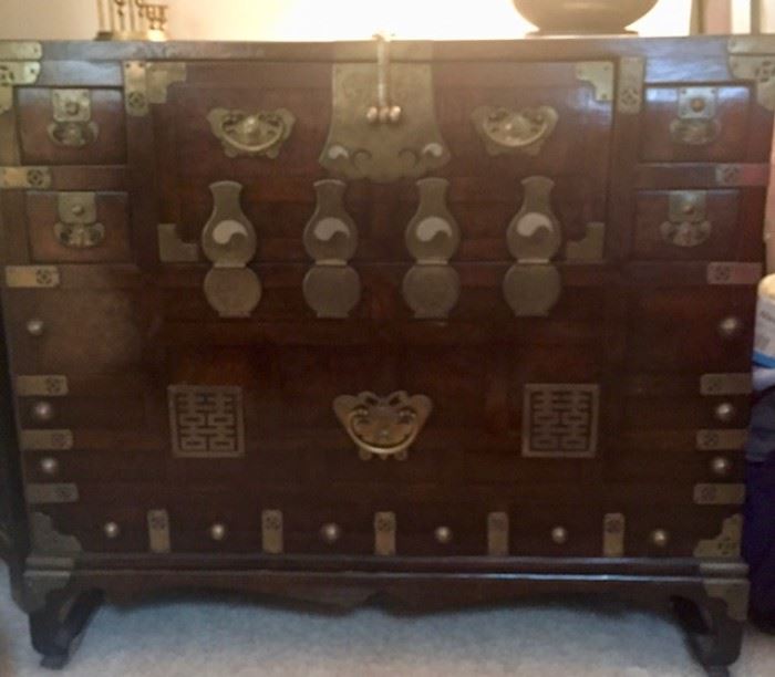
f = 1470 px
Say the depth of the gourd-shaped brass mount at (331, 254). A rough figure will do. 1.7m
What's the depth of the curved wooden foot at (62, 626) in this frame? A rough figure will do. 1.9m
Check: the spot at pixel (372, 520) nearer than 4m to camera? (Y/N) Y
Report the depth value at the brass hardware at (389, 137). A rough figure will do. 1.7m
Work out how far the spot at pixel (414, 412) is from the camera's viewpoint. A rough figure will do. 1.8m
